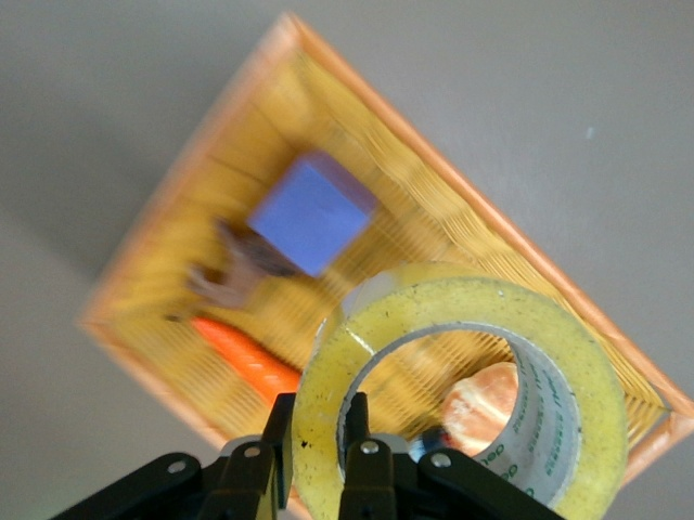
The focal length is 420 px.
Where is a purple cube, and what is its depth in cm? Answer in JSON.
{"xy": [317, 210], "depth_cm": 28.2}
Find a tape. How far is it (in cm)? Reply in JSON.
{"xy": [560, 449], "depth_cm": 14.5}
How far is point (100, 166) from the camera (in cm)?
35.5
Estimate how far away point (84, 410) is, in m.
0.412
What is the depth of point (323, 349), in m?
0.134
